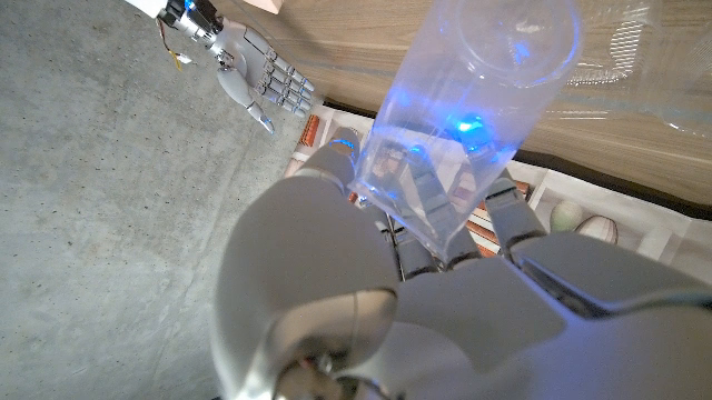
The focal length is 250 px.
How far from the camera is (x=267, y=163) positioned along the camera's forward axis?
3.442ft

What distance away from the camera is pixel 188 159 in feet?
2.731

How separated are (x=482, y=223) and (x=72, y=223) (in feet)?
3.575

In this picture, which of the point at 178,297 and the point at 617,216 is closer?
the point at 617,216

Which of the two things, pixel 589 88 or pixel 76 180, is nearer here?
pixel 589 88

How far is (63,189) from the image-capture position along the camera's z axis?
653mm

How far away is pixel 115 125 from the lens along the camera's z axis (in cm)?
67.5

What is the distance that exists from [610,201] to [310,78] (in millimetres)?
830

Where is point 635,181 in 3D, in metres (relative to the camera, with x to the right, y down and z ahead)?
(0.499, -0.051, 0.442)

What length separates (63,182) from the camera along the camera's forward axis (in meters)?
0.648

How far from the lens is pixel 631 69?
250 millimetres

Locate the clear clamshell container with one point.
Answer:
(629, 50)

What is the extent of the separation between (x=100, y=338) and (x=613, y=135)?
1446 mm

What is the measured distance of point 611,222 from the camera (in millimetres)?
449

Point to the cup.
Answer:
(467,100)

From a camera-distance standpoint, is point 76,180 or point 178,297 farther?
point 178,297

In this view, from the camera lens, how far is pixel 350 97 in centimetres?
79.6

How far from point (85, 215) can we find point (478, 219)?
1064mm

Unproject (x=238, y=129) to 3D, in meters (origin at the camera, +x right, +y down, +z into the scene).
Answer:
(-0.439, -0.283, 0.913)
